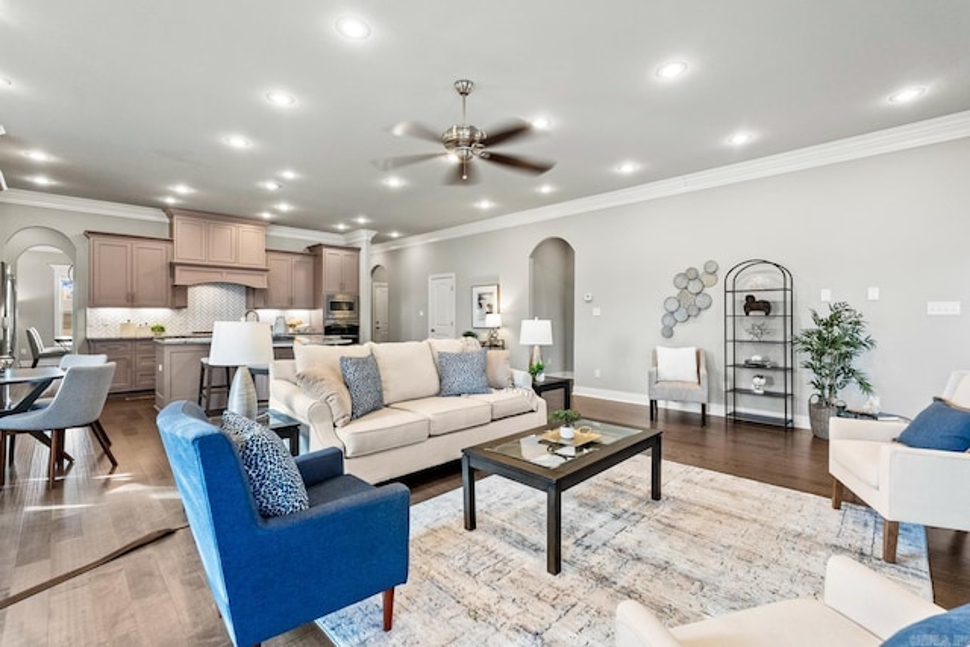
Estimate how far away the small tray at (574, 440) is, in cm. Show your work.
Endpoints: (538, 437), (601, 437)
Actual span ≈ 38.4 cm
Span in pixels = 601 − 538 = 63 px
Focal length ≈ 450 px
Depth = focal length × actual span / span in pixels = 450 × 38.4 / 63 = 274.3 cm
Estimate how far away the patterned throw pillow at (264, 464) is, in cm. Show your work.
Endpoints: (230, 411), (278, 517)
Actual span ≈ 39.3 cm
Span in pixels = √((278 − 230)² + (517 − 411)²) = 116 px
Depth = focal length × actual span / span in pixels = 450 × 39.3 / 116 = 152.5 cm
